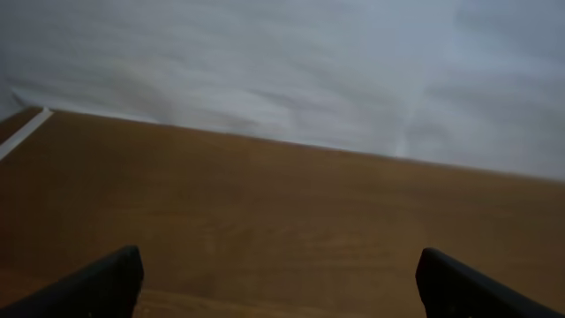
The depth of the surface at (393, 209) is 50 cm.
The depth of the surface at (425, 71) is 51 cm.
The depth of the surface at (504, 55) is 48 cm.
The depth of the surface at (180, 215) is 43 cm.
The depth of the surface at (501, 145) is 59 cm.
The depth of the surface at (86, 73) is 57 cm.
